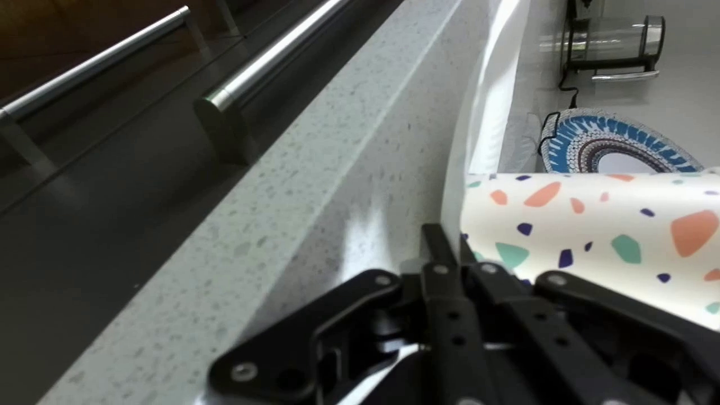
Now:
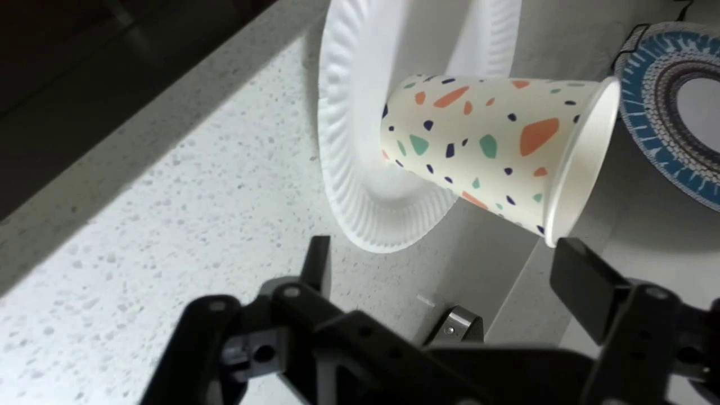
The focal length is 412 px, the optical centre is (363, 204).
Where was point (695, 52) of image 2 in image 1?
[599, 131]
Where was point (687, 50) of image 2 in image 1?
[592, 131]
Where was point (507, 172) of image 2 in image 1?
hidden
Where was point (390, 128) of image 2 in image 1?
hidden
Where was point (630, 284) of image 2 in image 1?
on the gripper
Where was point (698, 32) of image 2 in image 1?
[596, 115]
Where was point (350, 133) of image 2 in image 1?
hidden
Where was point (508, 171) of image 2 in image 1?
hidden
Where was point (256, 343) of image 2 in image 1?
on the gripper
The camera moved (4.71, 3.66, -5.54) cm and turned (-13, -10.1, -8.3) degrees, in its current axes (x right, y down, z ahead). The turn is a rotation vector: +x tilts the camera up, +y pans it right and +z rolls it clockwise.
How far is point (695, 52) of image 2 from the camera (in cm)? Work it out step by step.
In image 1: (599, 131)
Lens distortion: small
Without the rotation = (599, 131) rotated by (13, 10.1, 8.3) degrees = (746, 60)
Parallax in x = 746 - 695 = 51 px
Pixels from centre = 746 - 363 = 383 px
Depth = (focal length * move right - pixels from centre * move ahead) / parallax = (412 * 4.71 - 383 * (-5.54)) / 51 = (1940.52 - (-2121.82)) / 51 = 4062.34 / 51 = 79.7 cm
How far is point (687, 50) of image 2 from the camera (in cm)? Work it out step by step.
In image 1: (592, 131)
Lens distortion: small
Without the rotation = (592, 131) rotated by (13, 10.1, 8.3) degrees = (737, 60)
Parallax in x = 737 - 687 = 50 px
Pixels from centre = 737 - 363 = 374 px
Depth = (focal length * move right - pixels from centre * move ahead) / parallax = (412 * 4.71 - 374 * (-5.54)) / 50 = (1940.52 - (-2071.96)) / 50 = 4012.48 / 50 = 80.2 cm
